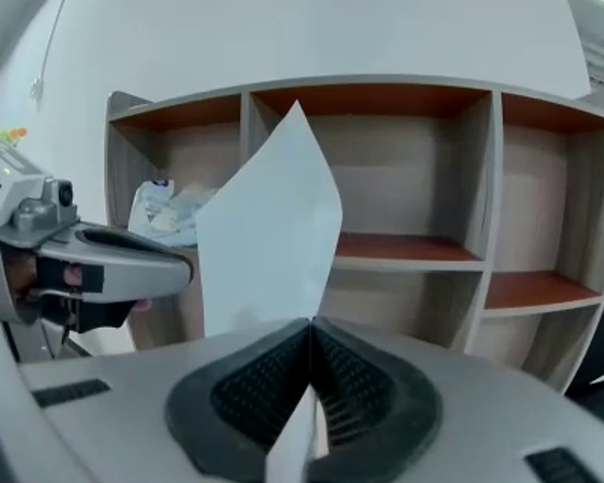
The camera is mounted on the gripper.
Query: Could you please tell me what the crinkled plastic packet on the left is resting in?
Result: A compartment of the shelving unit
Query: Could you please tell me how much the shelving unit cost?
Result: I'm sorry, but the photo doesn't show what it cost.
Query: How far does the shelf at x=440, y=251 lie from the point of view of this shot?
Result: 28.2 cm.
Query: Need depth of pixel x=180, y=319 from the camera.
Result: 56.6 cm.
Query: Between the shelf at x=440, y=251 and pixel x=390, y=91, how far is it?
Result: 22.1 cm.
Query: Is pixel x=432, y=21 farther from the camera than pixel x=136, y=186? Write 1 for yes and 0 for no.
Result: 0
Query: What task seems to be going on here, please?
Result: Handling a white sheet, perhaps paper, with grippers
